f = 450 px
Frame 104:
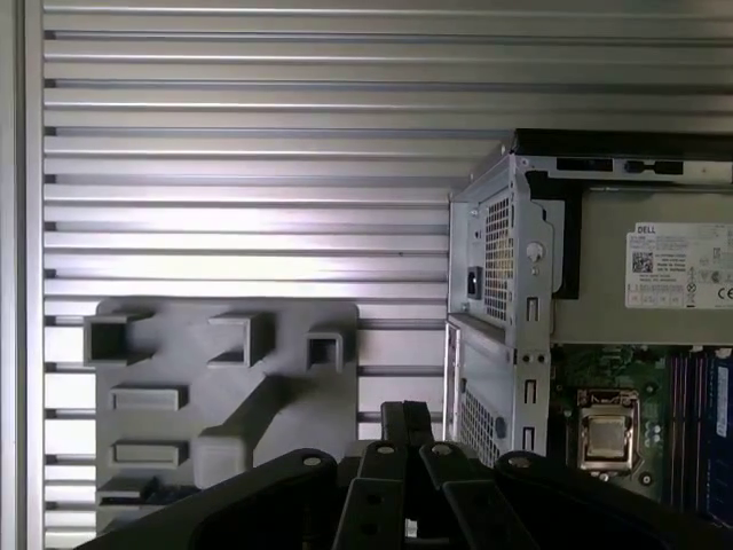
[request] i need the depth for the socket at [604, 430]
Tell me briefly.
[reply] It's about 36.5 centimeters away.
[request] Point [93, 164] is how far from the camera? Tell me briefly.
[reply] The depth is 37.7 centimeters.
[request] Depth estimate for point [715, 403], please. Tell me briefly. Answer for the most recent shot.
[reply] I'd say 35.4 centimeters.
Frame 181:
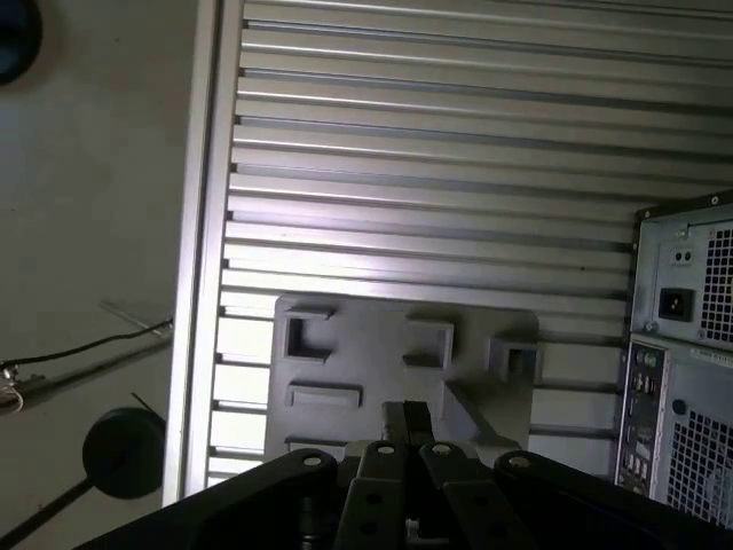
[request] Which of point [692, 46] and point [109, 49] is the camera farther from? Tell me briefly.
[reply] Point [109, 49], it's more distant.
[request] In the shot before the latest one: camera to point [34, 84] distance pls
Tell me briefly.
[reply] 37.4 centimeters or so.
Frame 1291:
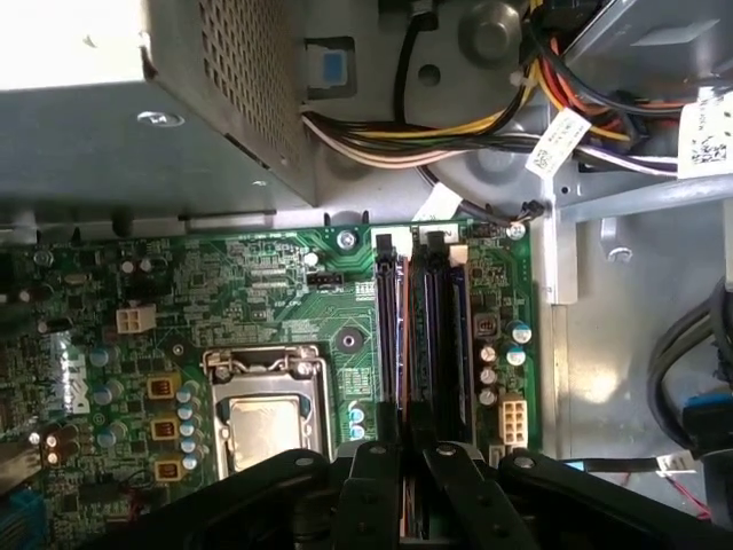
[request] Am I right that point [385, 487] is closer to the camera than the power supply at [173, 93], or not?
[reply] no
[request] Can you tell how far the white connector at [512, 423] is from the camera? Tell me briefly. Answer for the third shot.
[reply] Maybe 18.7 centimeters.
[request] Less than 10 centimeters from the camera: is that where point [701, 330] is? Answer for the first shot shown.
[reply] no
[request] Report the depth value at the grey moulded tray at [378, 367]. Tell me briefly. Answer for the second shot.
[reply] Close to 37.0 centimeters.
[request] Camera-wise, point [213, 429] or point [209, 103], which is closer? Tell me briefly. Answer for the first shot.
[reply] Looks like point [213, 429].
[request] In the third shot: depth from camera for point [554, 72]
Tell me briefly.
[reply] It's 15.3 centimeters away.
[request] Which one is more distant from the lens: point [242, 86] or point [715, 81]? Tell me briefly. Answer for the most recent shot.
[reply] Point [715, 81], it's more distant.
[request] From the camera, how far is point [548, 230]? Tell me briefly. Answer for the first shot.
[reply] Looks like 20.7 centimeters.
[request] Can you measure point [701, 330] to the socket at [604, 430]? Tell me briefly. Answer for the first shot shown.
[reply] Roughly 17.3 centimeters in a straight line.
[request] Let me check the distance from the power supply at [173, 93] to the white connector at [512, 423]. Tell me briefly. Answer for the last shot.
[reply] I get 17.6 centimeters.
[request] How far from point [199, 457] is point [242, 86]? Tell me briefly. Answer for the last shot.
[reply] They're about 16.5 centimeters apart.
